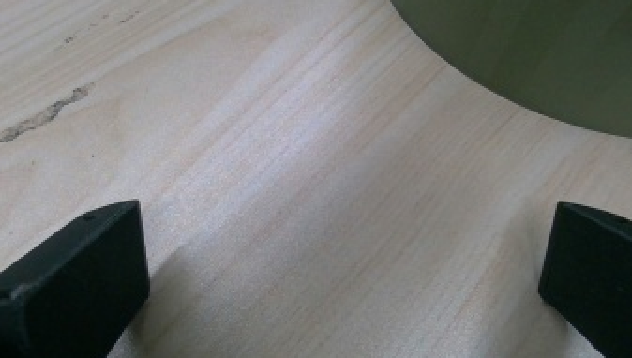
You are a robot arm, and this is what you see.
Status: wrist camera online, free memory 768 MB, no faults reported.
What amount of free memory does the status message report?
The status message reports 768 MB of free memory.
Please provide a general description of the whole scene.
The photograph shows a pale surface with a wood-grain pattern and a few dark markings at the upper left. Two black gripper fingers are visible at the lower corners, and part of an olive-green object with a curved edge appears at the upper right. The area between the fingers is empty.
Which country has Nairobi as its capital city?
Nairobi is the capital city of Kenya.
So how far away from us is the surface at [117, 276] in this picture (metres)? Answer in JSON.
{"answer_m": 0.072}
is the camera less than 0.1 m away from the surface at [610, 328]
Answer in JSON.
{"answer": true}
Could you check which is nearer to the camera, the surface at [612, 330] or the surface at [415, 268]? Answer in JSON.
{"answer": "surface at [612, 330]"}
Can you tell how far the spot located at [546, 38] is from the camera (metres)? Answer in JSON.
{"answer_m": 0.104}
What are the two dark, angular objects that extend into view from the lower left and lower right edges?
The gripper's fingers
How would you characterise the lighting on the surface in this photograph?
The lighting is soft, with a pale sheen near the centre of the surface and faint shadows towards the bottom.
